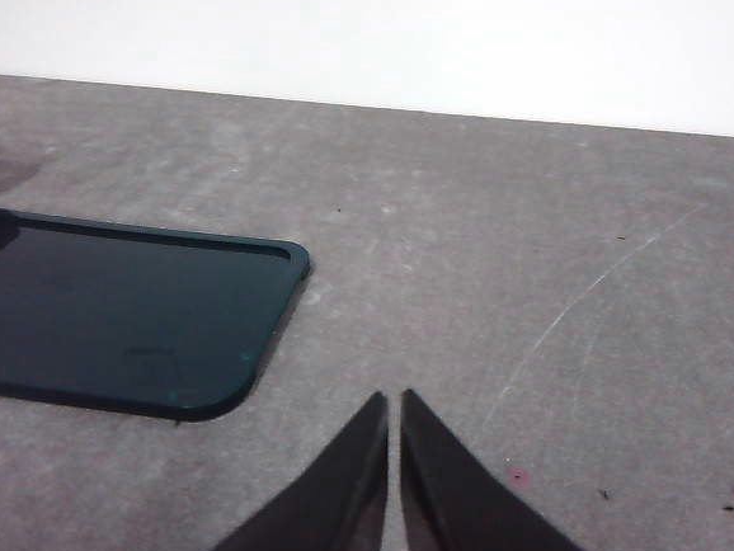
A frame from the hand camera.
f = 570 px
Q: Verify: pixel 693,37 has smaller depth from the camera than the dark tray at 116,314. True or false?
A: False
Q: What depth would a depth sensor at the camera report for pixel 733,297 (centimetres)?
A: About 37.5 cm
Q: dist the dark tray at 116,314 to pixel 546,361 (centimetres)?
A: About 24.7 cm
